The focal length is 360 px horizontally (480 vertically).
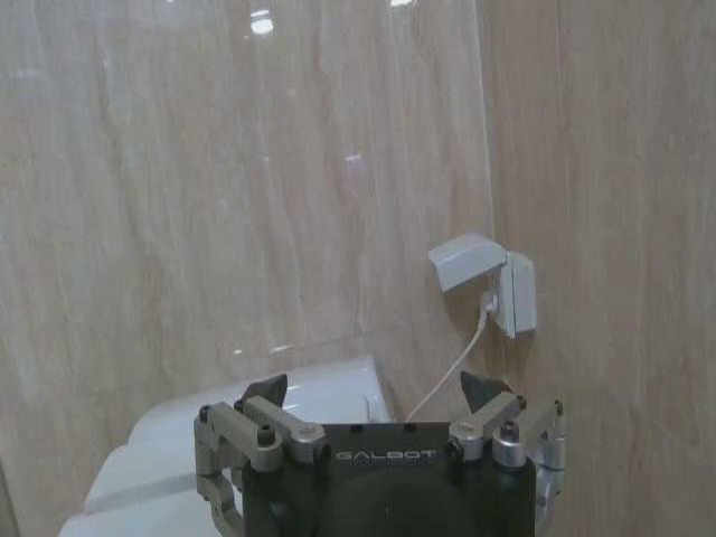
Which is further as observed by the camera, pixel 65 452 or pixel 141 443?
pixel 65 452

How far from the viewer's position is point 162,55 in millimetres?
632

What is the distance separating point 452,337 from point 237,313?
1.340 ft

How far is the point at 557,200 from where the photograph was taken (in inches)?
19.32

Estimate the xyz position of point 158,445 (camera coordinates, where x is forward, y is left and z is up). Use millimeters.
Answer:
(496, 281, -179)

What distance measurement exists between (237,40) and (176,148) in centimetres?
18.1

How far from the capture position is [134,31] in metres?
0.628

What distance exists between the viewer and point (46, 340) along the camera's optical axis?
2.176 ft

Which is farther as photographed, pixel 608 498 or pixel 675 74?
pixel 608 498

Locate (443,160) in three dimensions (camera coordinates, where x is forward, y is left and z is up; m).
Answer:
(0.680, -0.154, 0.159)

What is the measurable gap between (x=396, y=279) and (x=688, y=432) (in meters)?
0.440

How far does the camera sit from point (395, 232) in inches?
26.96

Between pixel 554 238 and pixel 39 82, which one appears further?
pixel 39 82

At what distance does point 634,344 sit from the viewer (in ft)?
1.260

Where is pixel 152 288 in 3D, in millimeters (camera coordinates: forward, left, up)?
(663, 385, -21)

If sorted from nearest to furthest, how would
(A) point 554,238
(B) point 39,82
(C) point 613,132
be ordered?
(C) point 613,132
(A) point 554,238
(B) point 39,82

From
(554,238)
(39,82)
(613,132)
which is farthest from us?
(39,82)

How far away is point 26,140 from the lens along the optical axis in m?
0.631

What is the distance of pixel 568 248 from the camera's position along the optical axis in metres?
0.476

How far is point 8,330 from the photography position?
0.659 m

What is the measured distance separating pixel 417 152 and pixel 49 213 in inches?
26.50

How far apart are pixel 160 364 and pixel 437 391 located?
530 millimetres

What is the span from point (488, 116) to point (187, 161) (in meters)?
0.550
